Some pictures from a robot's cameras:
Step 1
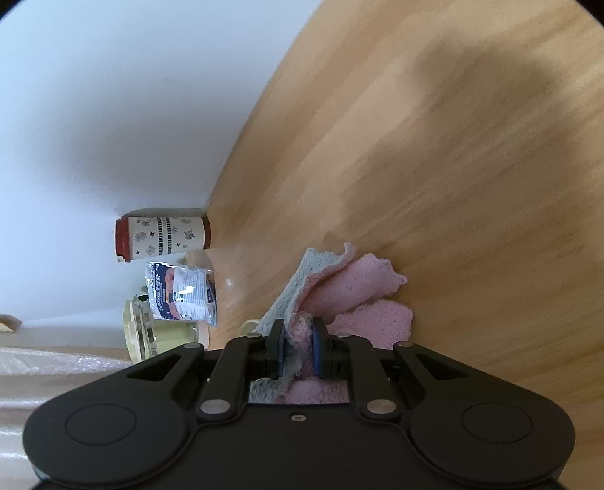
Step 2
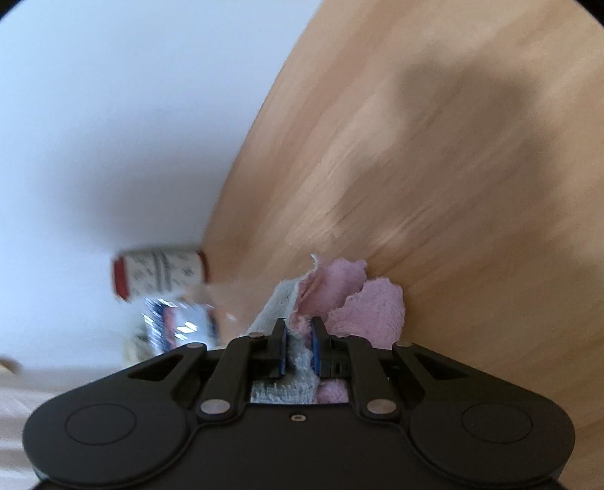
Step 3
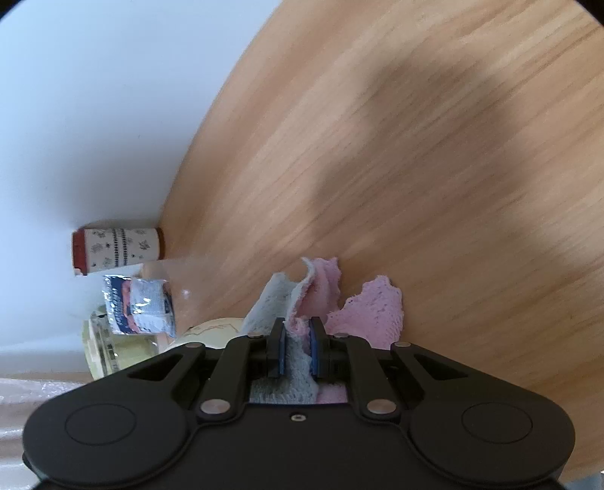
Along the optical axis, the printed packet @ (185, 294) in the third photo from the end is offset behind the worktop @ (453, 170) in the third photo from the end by 15.1 inches.
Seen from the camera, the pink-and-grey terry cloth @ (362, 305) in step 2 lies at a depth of 5.8 inches.
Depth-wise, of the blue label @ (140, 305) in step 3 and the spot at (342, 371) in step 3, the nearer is the spot at (342, 371) in step 3.
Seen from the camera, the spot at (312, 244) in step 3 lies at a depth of 8.4 inches.
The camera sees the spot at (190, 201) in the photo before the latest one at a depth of 15.4 inches.
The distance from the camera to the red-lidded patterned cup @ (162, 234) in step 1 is 18.5 inches.
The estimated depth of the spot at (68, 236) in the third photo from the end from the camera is 15.4 inches.
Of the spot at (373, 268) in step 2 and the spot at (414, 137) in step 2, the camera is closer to the spot at (414, 137) in step 2.
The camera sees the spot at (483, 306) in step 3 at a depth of 5.0 inches.
